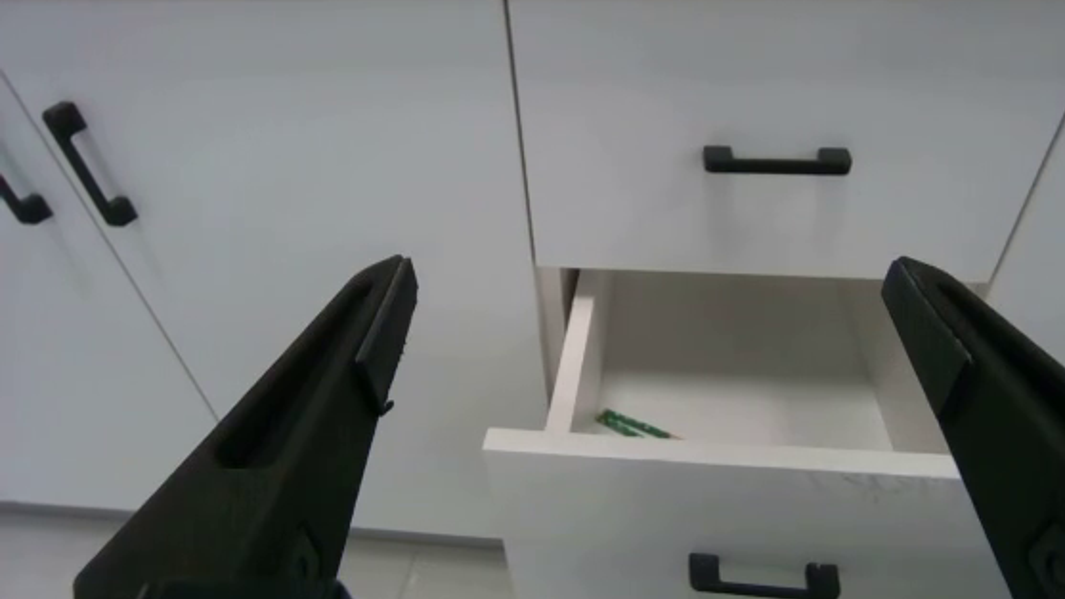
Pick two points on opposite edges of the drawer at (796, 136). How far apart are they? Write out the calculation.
Real size ~ 37.5 cm
Edge pixels: (522, 136), (1052, 136)
Apparent size = 1052 - 522 = 530 px
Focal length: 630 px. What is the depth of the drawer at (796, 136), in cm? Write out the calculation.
Distance from the camera = focal length * real size / apparent size = 630 * 37.5 / 530 = 44.6 cm
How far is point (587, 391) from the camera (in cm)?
54.9
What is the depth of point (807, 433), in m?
0.625
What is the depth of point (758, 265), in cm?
52.1
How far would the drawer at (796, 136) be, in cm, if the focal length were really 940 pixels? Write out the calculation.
Distance from the camera = focal length * real size / apparent size = 940 * 37.5 / 530 = 66.5 cm
